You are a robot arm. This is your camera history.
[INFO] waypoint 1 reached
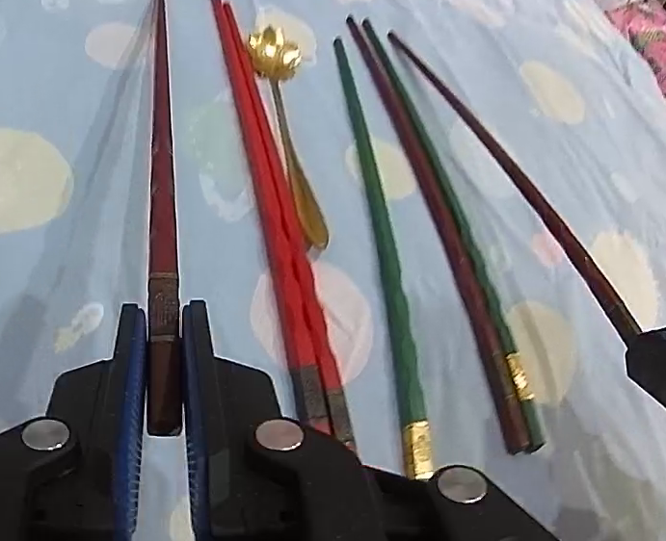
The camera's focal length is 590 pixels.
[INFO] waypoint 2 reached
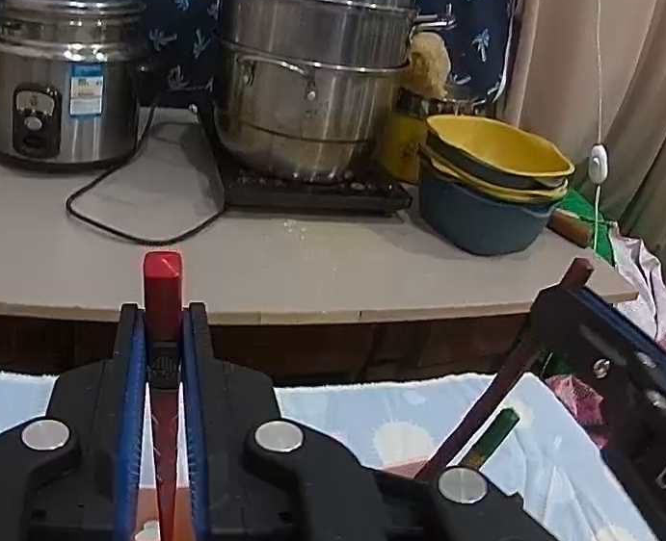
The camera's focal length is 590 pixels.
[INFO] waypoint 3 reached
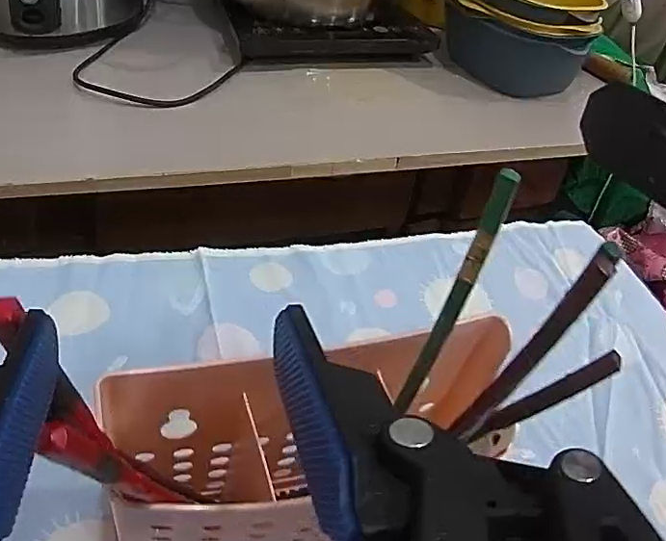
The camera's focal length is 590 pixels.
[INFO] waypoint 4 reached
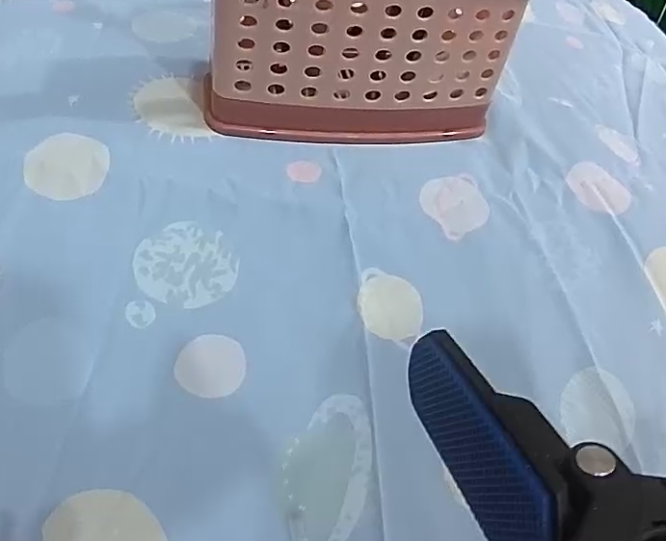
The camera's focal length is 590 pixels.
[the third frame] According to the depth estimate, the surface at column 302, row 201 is 716mm from the camera.
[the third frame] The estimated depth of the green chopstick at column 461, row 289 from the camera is 200mm.
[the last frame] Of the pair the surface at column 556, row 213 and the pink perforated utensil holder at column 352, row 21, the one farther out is the surface at column 556, row 213.
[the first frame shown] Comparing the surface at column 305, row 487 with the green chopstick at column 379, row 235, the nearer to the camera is the surface at column 305, row 487.
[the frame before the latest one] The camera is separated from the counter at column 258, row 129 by 609mm.
